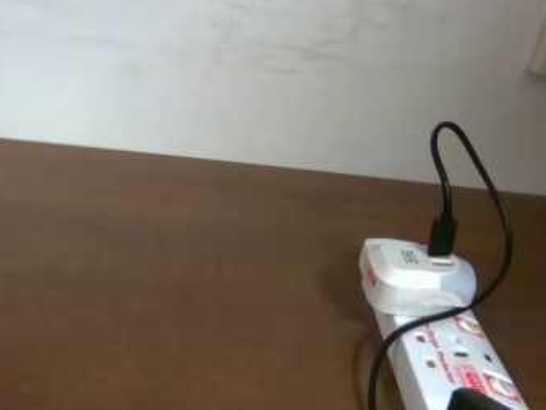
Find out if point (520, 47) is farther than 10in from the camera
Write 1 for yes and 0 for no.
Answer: 1
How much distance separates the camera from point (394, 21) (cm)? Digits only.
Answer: 57.4
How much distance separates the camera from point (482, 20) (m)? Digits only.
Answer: 0.581
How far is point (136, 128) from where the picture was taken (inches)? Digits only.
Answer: 23.7
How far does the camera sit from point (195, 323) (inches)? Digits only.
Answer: 14.4
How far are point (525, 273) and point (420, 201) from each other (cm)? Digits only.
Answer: 13.9
